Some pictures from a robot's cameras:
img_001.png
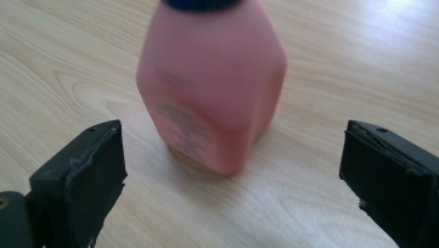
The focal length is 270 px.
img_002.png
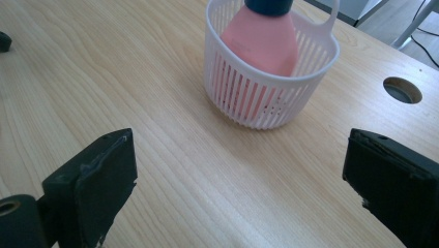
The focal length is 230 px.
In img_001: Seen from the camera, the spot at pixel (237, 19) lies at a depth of 110 mm.
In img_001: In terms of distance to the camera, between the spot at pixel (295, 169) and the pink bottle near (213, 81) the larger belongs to the spot at pixel (295, 169).
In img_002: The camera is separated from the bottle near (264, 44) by 185 mm.
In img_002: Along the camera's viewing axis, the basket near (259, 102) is 203 mm out.
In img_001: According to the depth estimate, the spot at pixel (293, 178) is 178 mm from the camera.
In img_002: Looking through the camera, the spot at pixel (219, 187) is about 212 mm away.
